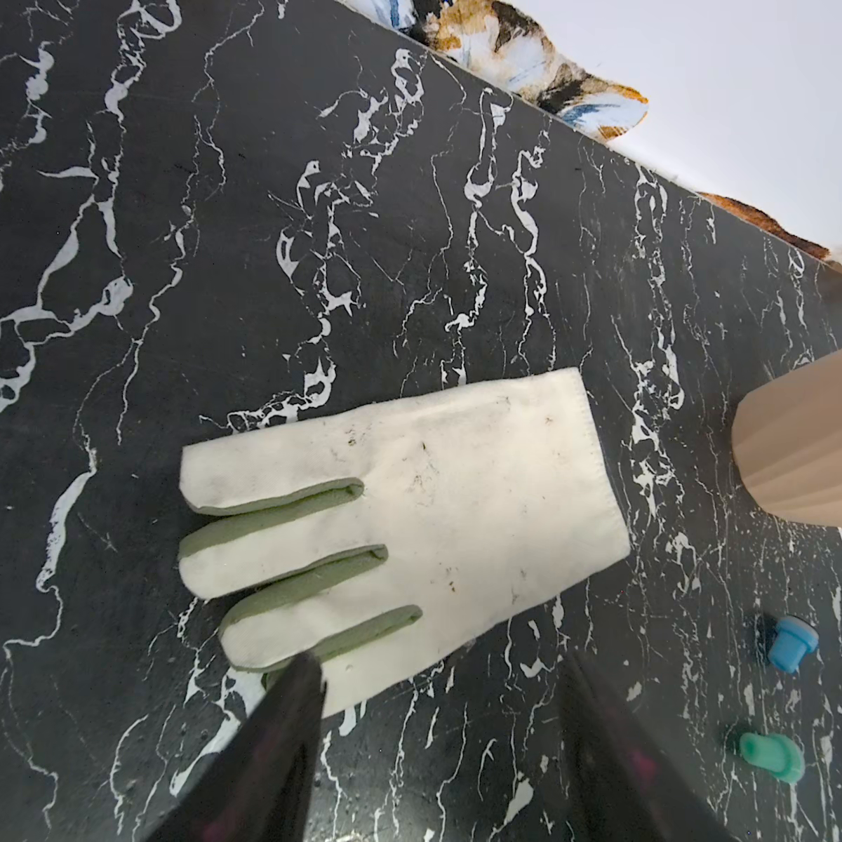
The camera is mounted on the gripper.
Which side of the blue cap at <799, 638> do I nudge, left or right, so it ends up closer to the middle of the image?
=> right
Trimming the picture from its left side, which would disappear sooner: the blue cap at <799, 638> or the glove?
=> the glove
